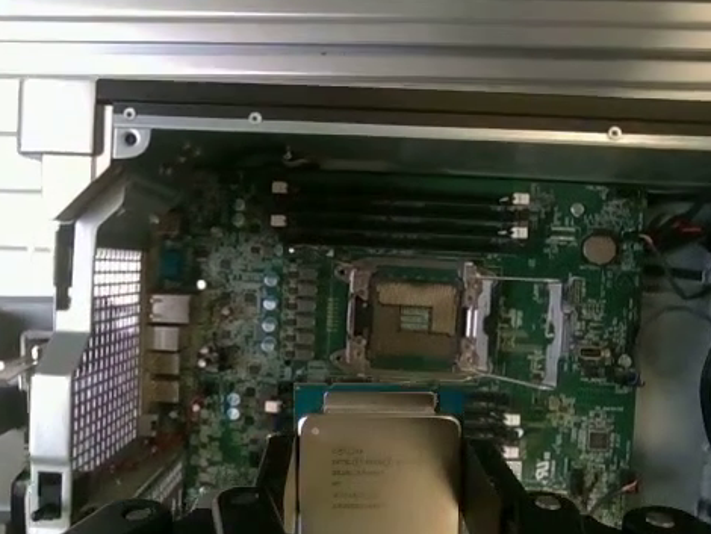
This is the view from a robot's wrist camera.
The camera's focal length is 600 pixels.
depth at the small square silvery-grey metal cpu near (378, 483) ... 5.6 inches.
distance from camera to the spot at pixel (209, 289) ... 15.1 inches.
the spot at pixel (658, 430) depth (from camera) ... 15.4 inches.
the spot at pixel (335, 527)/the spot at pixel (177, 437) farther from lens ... The spot at pixel (177, 437).
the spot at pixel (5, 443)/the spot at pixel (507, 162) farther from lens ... The spot at pixel (5, 443).
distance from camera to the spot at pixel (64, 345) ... 9.5 inches.
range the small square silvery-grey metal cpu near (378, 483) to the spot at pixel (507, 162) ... 8.3 inches.
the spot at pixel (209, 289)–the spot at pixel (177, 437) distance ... 3.8 inches.
